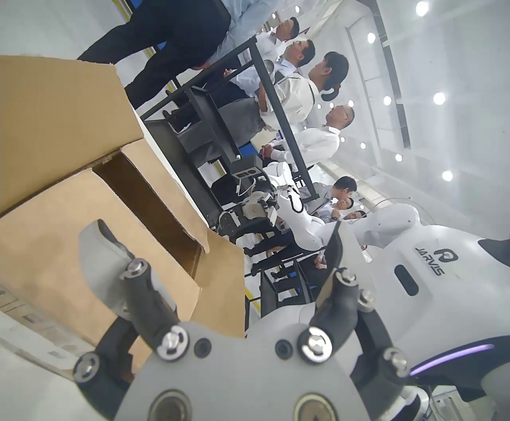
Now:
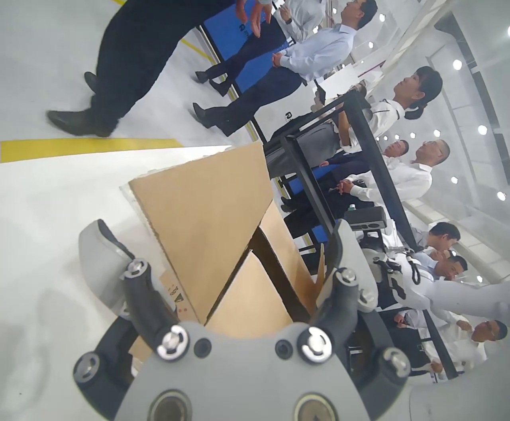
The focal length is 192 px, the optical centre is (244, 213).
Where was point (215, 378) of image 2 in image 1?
on the gripper
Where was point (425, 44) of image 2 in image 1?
[345, 14]
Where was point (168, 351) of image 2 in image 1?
on the gripper
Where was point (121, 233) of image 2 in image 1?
out of view
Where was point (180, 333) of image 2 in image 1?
on the gripper
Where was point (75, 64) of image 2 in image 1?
out of view
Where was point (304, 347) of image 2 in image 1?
on the gripper
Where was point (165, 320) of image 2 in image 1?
on the gripper
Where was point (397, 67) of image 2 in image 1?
[320, 35]
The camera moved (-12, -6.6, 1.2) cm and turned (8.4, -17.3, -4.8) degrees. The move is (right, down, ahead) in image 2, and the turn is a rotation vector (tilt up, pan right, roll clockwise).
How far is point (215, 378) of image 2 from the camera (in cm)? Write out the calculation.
Same point in image 1: it moves with the camera, so can't triangulate
Depth ≈ 4.9 cm
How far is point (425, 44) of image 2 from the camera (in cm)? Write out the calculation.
Same point in image 1: (345, 14)
Lens distortion: too large to triangulate
Depth ≈ 410.9 cm
